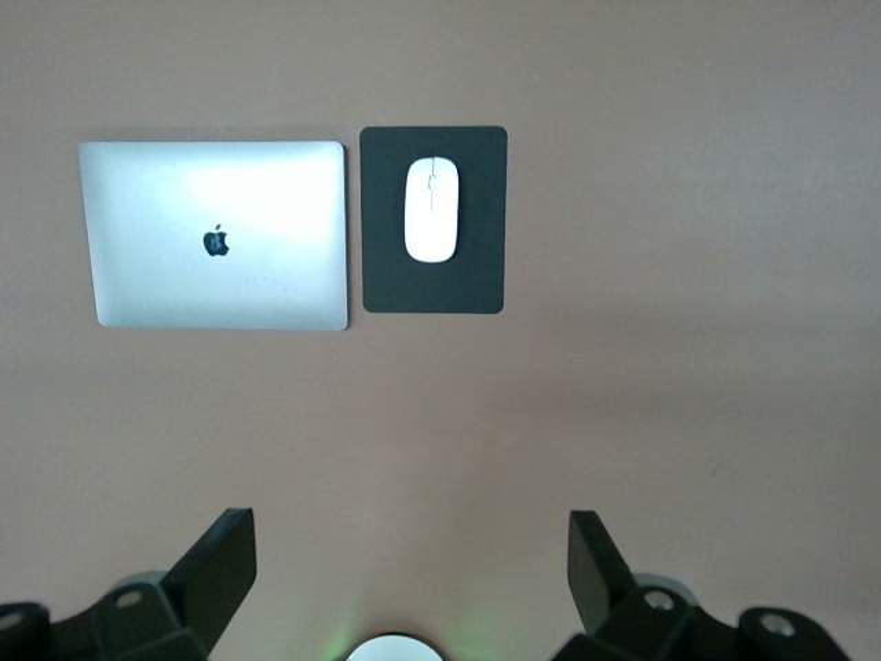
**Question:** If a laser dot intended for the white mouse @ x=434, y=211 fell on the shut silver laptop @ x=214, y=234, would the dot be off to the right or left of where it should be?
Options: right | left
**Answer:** left

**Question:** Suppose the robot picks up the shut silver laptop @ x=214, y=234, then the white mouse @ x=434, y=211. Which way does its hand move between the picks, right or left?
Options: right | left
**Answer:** right

